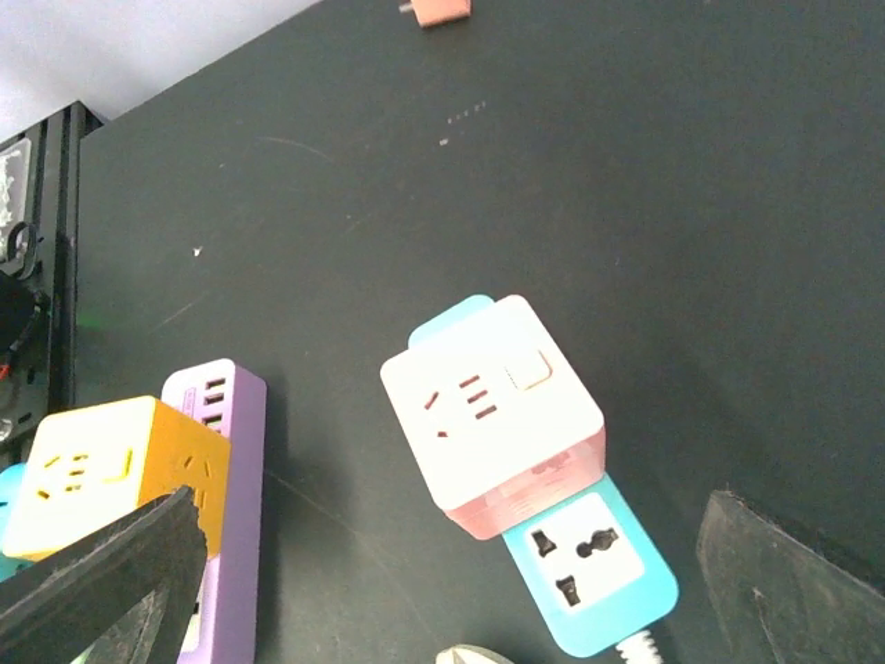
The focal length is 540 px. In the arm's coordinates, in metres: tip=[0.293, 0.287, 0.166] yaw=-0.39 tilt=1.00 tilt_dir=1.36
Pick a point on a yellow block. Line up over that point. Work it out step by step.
Yellow block: at (103, 459)
Spot straight below the gripper: (541, 588)
Offset right in the image ≈ -0.164 m
Offset up in the image ≈ 0.044 m
Image right, in the arm's axes = (cos(yaw), sin(yaw)) = (cos(-0.39), sin(-0.39)) = (0.925, -0.380)
Image up, in the arm's axes = (-sin(yaw), cos(yaw)) = (0.380, 0.925)
Move = offset right × image right + offset up × image up = -0.164 × (0.925, -0.380) + 0.044 × (0.380, 0.925) = (-0.135, 0.103) m
New position = tip + move = (0.293, 0.287) + (-0.135, 0.103) = (0.158, 0.390) m
Distance to move = √((-0.135)² + 0.103²) = 0.170 m
Lined up already (within 0.02 m)? 0.170 ≥ 0.02, so no
